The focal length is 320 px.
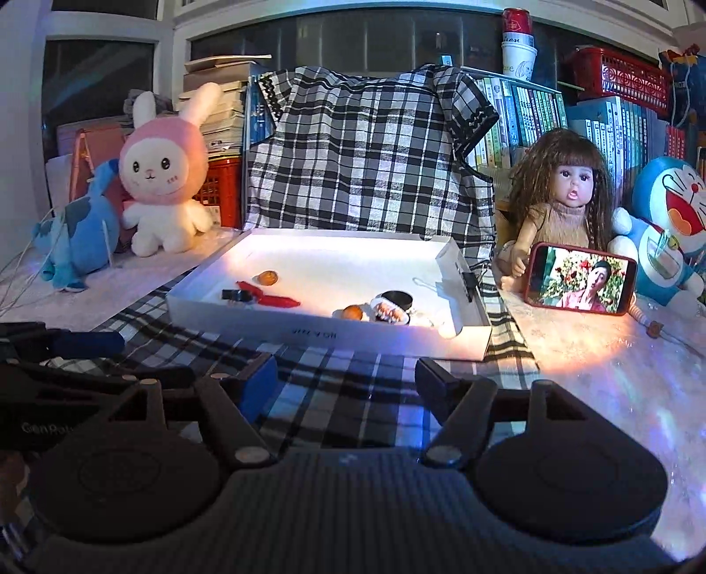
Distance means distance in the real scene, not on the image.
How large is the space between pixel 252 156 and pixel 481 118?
358mm

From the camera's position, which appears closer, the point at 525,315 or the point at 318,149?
the point at 525,315

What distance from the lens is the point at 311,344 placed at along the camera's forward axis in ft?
0.91

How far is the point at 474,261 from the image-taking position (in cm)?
44.5

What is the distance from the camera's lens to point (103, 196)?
17.12 inches

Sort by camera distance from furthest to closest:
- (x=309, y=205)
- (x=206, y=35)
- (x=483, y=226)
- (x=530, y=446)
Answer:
(x=206, y=35), (x=309, y=205), (x=483, y=226), (x=530, y=446)

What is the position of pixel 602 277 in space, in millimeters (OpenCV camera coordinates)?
(322, -4, 326)

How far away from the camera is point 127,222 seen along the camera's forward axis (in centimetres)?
48.0

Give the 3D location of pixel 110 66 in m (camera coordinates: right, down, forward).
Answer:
(-0.601, -0.538, 0.531)

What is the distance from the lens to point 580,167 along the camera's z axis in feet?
1.10

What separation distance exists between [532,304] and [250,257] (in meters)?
0.38

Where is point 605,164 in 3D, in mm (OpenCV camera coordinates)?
(347, -156, 324)

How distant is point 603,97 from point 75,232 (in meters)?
0.91

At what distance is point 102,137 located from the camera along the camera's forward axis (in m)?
0.45

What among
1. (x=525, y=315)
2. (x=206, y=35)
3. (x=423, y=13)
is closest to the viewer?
(x=525, y=315)

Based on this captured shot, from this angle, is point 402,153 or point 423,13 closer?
point 402,153

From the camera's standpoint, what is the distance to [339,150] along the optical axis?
48.5cm

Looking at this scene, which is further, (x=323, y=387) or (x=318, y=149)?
(x=318, y=149)

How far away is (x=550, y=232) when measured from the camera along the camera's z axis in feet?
1.29

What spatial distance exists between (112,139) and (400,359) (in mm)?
641

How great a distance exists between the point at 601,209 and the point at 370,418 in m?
0.41

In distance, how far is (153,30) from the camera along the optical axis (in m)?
0.59

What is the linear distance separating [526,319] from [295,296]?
0.26 metres
